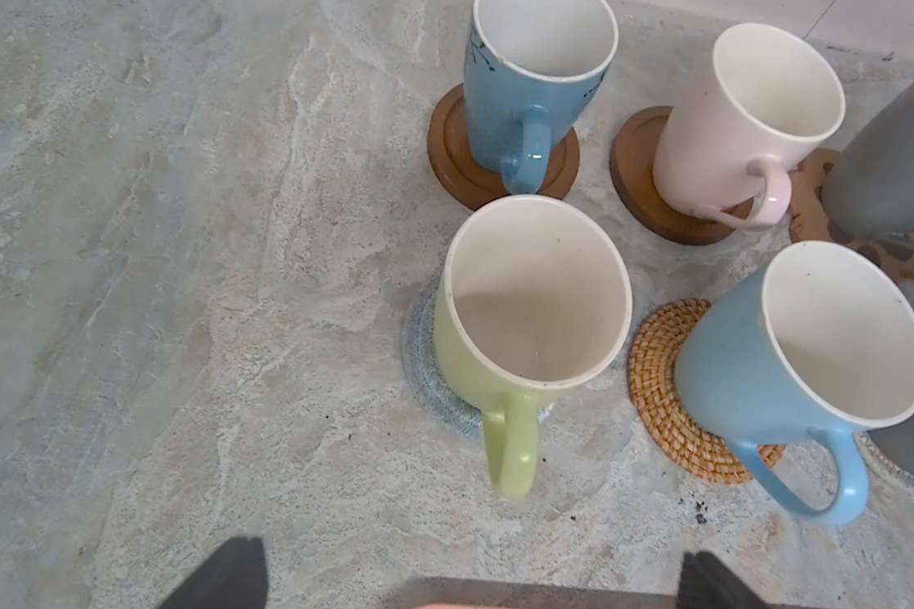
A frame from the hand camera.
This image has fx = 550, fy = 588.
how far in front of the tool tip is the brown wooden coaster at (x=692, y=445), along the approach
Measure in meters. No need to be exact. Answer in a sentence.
Counting only the direction the gripper points, the brown wooden coaster at (x=692, y=445) is ahead of the jaw tips by 0.18 m.
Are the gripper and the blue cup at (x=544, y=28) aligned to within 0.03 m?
no
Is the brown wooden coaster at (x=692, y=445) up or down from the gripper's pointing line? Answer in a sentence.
In the tool frame, the vertical direction toward the brown wooden coaster at (x=692, y=445) is down.
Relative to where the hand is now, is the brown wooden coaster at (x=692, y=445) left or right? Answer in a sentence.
The brown wooden coaster at (x=692, y=445) is positioned to the gripper's right.
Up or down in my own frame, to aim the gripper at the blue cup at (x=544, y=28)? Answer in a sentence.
In the gripper's own frame, the vertical direction toward the blue cup at (x=544, y=28) is up.
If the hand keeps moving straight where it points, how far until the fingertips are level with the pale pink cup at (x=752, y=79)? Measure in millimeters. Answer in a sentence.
To be level with the pale pink cup at (x=752, y=79), the gripper must still advance 291 mm.
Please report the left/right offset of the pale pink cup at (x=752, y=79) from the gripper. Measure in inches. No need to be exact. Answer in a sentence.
The horizontal offset in the image from the tool tip to the pale pink cup at (x=752, y=79) is 7 in right.
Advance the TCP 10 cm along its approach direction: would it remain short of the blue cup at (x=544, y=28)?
yes
